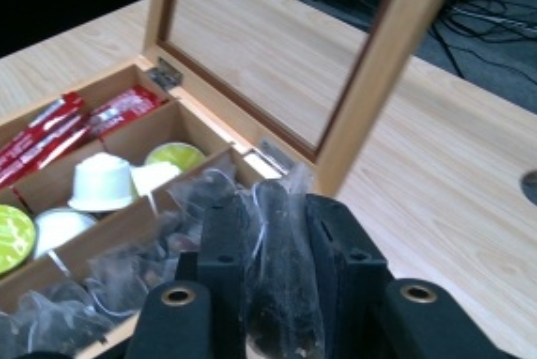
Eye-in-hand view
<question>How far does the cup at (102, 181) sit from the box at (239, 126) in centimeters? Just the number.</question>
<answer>10.4</answer>
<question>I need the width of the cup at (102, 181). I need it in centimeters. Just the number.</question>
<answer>3.9</answer>
